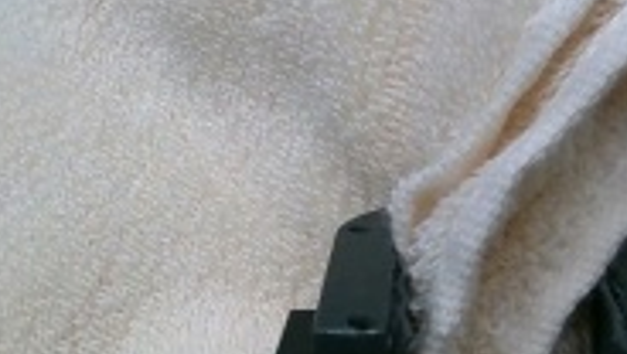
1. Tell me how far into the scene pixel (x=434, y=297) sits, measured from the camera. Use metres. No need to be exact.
About 0.08 metres from the camera.
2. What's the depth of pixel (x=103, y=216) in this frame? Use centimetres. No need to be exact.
Close to 13 centimetres.
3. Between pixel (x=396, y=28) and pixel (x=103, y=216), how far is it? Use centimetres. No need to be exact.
Just about 6 centimetres.
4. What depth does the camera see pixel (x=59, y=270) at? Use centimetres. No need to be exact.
13 centimetres or so.
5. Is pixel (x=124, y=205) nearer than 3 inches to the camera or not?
no
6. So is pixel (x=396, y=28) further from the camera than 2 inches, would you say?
yes
